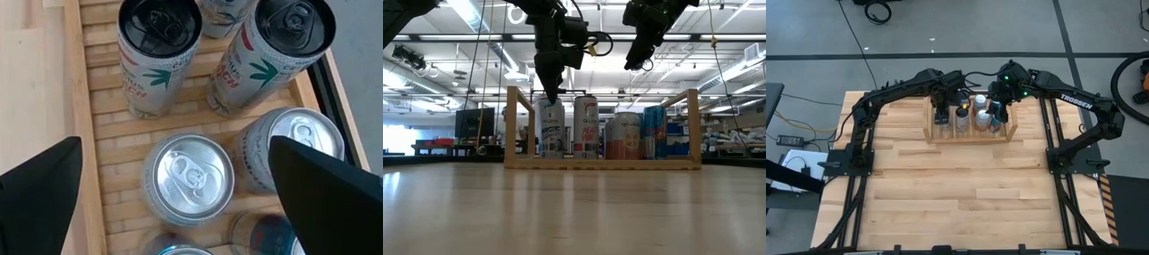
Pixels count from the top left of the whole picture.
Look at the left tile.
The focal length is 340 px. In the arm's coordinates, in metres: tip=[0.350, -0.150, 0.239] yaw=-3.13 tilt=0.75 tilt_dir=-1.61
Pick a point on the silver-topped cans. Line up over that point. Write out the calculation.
Silver-topped cans: at (188, 177)
Spot straight below the gripper: (155, 189)
Error right in the picture ≈ 0.022 m
Error up in the picture ≈ 0.008 m
Picture right, in the arm's axes = (cos(yaw), sin(yaw)) = (cos(-3.13), sin(-3.13)) = (-1.000, -0.012)
Picture up, in the arm's axes = (-sin(yaw), cos(yaw)) = (0.012, -1.000)
Move = error right × picture right + error up × picture up = 0.022 × (-1.000, -0.012) + 0.008 × (0.012, -1.000) = (-0.022, -0.008) m
Goal = tip + move = (0.350, -0.150) + (-0.022, -0.008) = (0.328, -0.158) m
Distance to move = √((-0.022)² + (-0.008)²) = 0.023 m
Already lined up (within 0.02 m)? 0.023 ≥ 0.02, so no
